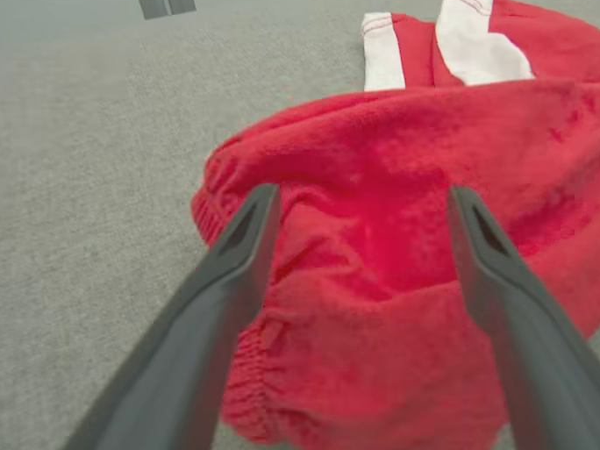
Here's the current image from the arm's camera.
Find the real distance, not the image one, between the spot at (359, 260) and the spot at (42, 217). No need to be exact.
around 16 centimetres
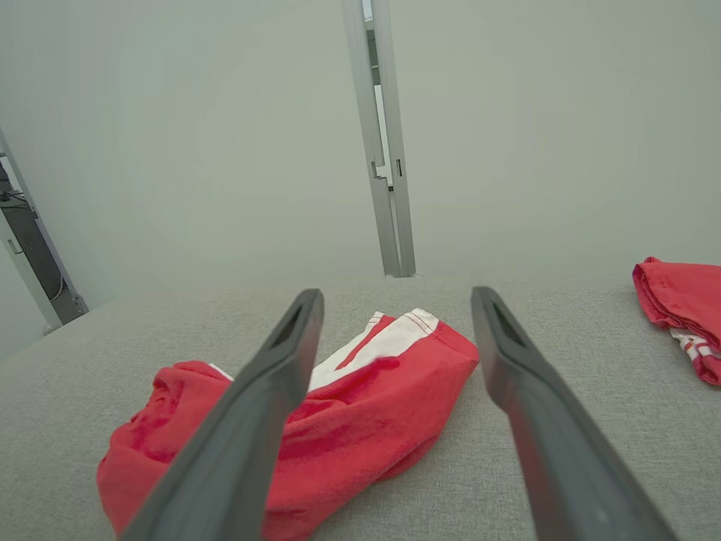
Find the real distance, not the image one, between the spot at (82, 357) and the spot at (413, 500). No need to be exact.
around 47 centimetres
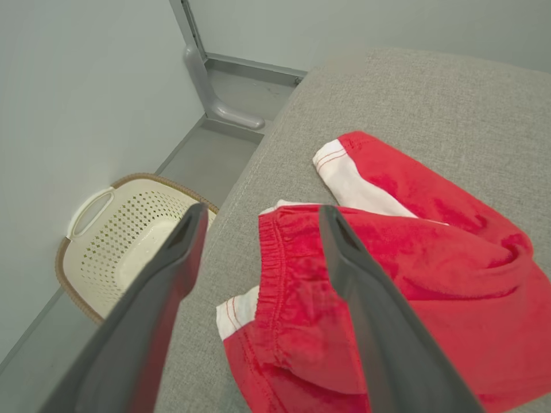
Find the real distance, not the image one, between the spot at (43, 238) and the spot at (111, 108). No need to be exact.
around 27 centimetres
